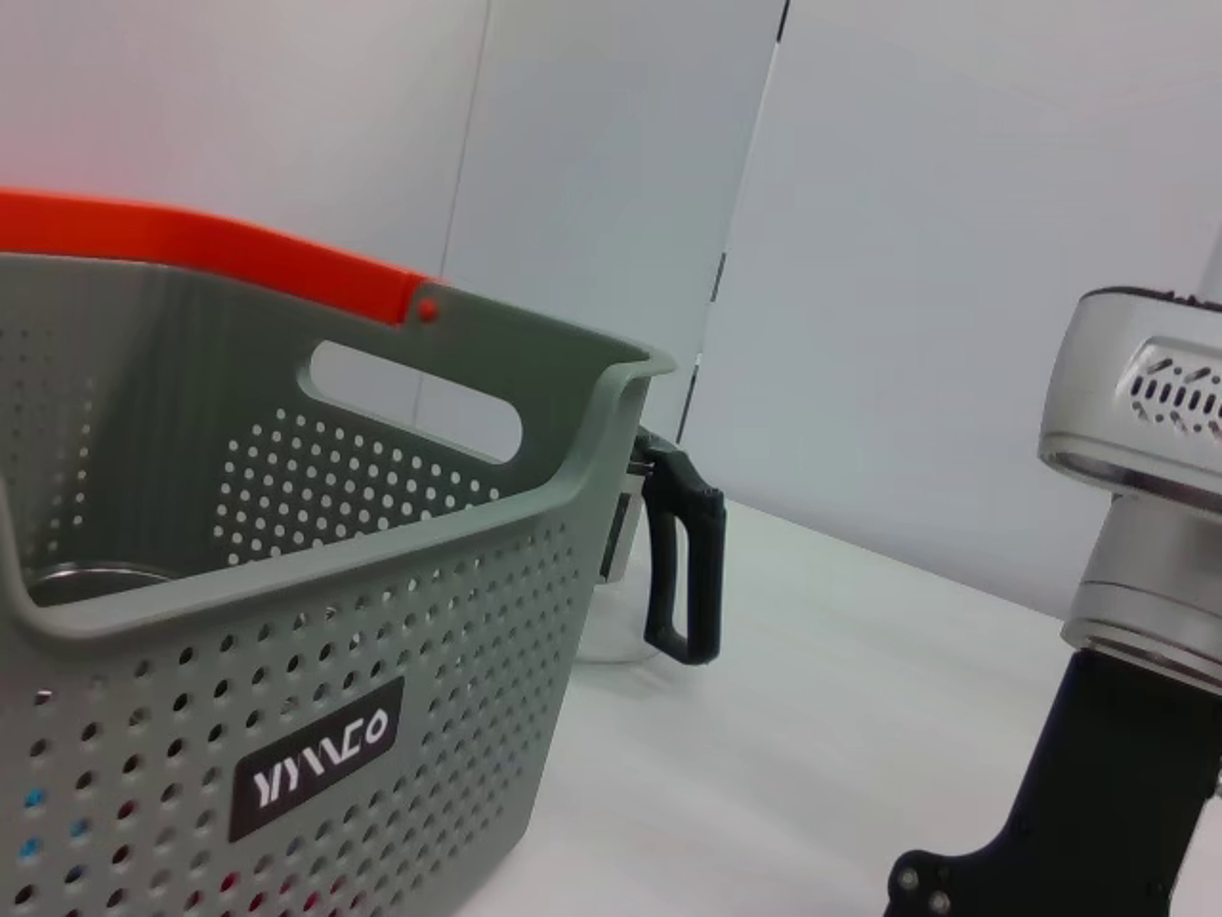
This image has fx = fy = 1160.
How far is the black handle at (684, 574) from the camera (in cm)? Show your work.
Physical size ≈ 11.0 cm
Opposite edges: (680, 452), (687, 664)
Apparent size = √((687 - 680)² + (664 - 452)²) = 212 px
Distance from the camera = focal length · physical size / apparent size = 1160 · 11.0 / 212 = 60.2 cm
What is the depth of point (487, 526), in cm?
30.2
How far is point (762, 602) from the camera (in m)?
0.774
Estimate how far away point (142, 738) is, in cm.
22.7
